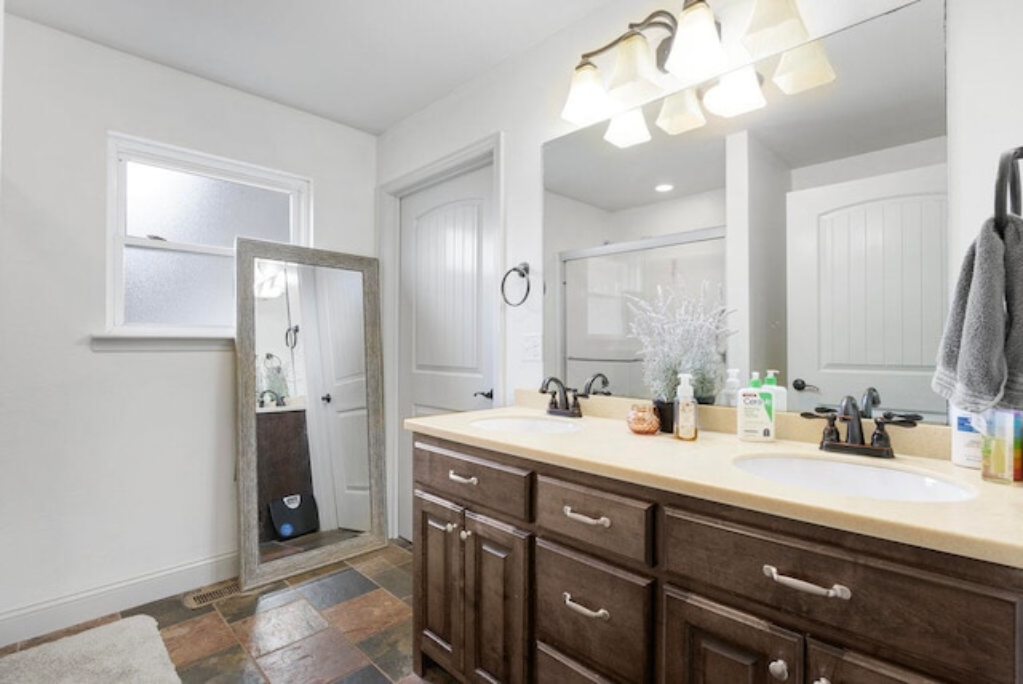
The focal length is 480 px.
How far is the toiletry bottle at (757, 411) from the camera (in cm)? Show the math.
Edge pixels: (754, 372), (756, 441)
Physical size ≈ 19.8 cm
Apparent size = √((756 − 754)² + (441 − 372)²) = 69 px
Depth = focal length × physical size / apparent size = 480 × 19.8 / 69 = 137.7 cm
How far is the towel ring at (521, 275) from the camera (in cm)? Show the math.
Edge pixels: (518, 264), (518, 307)
Physical size ≈ 19.8 cm
Apparent size = 307 − 264 = 43 px
Depth = focal length × physical size / apparent size = 480 × 19.8 / 43 = 221.0 cm
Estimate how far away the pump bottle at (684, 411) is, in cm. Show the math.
Edge pixels: (685, 373), (685, 440)
Physical size ≈ 20.3 cm
Apparent size = 440 − 373 = 67 px
Depth = focal length × physical size / apparent size = 480 × 20.3 / 67 = 145.4 cm
